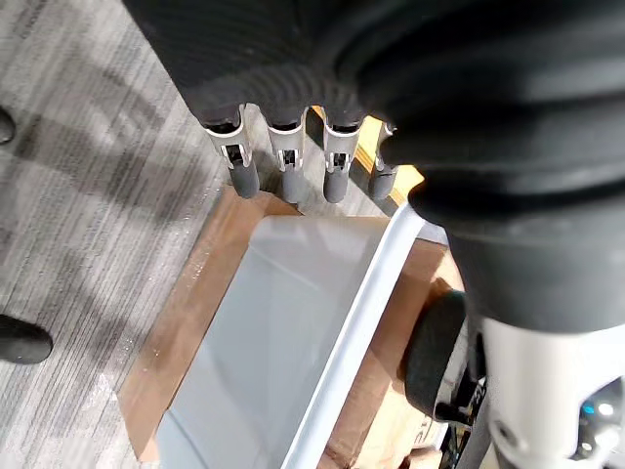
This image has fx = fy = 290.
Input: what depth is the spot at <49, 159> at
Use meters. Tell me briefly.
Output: Maybe 0.447 m.
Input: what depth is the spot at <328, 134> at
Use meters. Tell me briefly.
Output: Maybe 0.129 m.
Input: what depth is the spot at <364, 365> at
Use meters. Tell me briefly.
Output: Maybe 0.316 m.
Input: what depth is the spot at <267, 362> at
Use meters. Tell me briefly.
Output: Maybe 0.371 m.
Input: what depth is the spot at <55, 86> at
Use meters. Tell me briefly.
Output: Maybe 0.432 m.
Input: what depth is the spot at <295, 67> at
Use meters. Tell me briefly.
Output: Maybe 0.065 m.
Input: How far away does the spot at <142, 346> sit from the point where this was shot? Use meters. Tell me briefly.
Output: 0.605 m.
